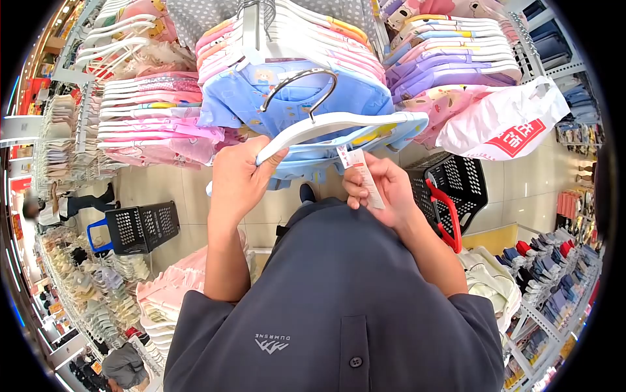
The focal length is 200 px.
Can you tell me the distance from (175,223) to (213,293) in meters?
1.521

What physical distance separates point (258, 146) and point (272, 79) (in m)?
0.211

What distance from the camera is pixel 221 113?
50.7 centimetres

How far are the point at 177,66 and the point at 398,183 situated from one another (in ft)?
2.437

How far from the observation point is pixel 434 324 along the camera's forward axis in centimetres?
14.6

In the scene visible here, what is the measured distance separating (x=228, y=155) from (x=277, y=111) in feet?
1.012

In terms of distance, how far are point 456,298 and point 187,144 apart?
733mm

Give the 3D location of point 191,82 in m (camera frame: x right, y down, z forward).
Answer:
(-0.336, -0.333, 0.462)

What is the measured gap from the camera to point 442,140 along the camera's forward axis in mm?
433

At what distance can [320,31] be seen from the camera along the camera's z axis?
29.2cm

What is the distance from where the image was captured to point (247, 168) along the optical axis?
22.6cm

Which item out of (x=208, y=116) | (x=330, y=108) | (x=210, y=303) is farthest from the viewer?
(x=208, y=116)

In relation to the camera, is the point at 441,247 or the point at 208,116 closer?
the point at 441,247

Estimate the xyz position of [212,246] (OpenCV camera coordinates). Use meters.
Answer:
(-0.133, 0.076, 0.262)

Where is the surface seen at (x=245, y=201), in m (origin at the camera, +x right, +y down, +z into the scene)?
(-0.070, 0.008, 0.232)

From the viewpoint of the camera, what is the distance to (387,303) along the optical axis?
0.596ft

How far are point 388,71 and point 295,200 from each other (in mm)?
1036

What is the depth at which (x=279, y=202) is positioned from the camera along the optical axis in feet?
4.563

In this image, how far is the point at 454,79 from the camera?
28.8 cm

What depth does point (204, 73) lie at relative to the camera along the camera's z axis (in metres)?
0.352

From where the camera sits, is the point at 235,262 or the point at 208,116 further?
the point at 208,116

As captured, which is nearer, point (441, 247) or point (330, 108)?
point (441, 247)

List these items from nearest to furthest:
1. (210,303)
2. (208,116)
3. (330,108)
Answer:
(210,303) → (330,108) → (208,116)
